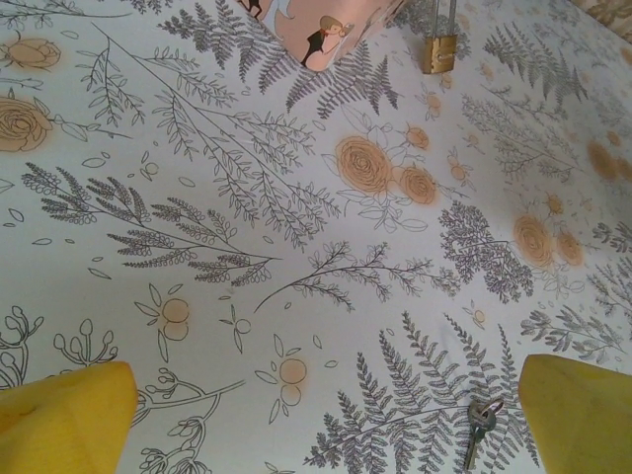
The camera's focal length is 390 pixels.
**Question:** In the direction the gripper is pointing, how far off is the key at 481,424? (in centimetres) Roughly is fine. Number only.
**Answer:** 7

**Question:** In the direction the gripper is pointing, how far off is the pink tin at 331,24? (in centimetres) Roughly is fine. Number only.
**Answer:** 18

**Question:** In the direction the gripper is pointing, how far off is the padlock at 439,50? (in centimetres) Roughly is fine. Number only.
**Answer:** 25

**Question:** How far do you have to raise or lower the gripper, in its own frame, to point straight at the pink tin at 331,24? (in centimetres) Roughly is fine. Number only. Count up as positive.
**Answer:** +9

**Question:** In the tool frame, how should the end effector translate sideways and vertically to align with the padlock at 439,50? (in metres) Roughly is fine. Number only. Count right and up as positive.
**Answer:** +0.09, +0.07

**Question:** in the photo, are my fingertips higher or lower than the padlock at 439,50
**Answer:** lower

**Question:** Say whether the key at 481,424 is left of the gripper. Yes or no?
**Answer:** no

